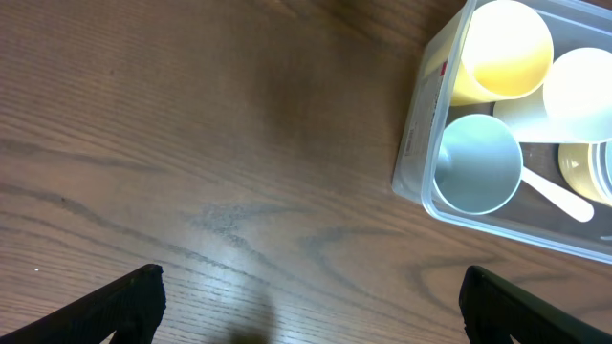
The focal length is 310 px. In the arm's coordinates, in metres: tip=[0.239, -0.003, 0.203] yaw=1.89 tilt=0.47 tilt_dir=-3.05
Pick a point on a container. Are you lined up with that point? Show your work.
Container: pixel (528, 221)
Going straight down, the gripper lands at: (281, 207)
Offset right in the picture ~ 0.267 m
Offset up in the picture ~ -0.015 m
Picture right, in the arm's axes = (cos(yaw), sin(yaw)) = (cos(1.89), sin(1.89)) = (-0.314, 0.949)
Picture up, in the arm's axes = (-sin(yaw), cos(yaw)) = (-0.949, -0.314)
Move = offset right * picture right + offset up * picture up = 0.267 * (-0.314, 0.949) + (-0.015) * (-0.949, -0.314) = (-0.070, 0.258) m
New position = tip + move = (0.239, -0.003) + (-0.070, 0.258) = (0.169, 0.255) m
Distance to move = sqrt((-0.070)**2 + 0.258**2) = 0.267 m
Lined up (within 0.02 m)? 0.267 >= 0.02, so no
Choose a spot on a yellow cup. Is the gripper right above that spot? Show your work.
Yellow cup: pixel (507, 56)
Going straight down, the gripper lands at: (281, 207)
Offset right in the picture ~ 0.187 m
Offset up in the picture ~ 0.135 m
Picture right, in the arm's axes = (cos(yaw), sin(yaw)) = (cos(1.89), sin(1.89)) = (-0.314, 0.949)
Picture up, in the arm's axes = (-sin(yaw), cos(yaw)) = (-0.949, -0.314)
Move = offset right * picture right + offset up * picture up = 0.187 * (-0.314, 0.949) + 0.135 * (-0.949, -0.314) = (-0.187, 0.135) m
New position = tip + move = (0.239, -0.003) + (-0.187, 0.135) = (0.052, 0.132) m
Distance to move = sqrt((-0.187)**2 + 0.135**2) = 0.231 m
Lined up (within 0.02 m)? 0.231 >= 0.02, so no
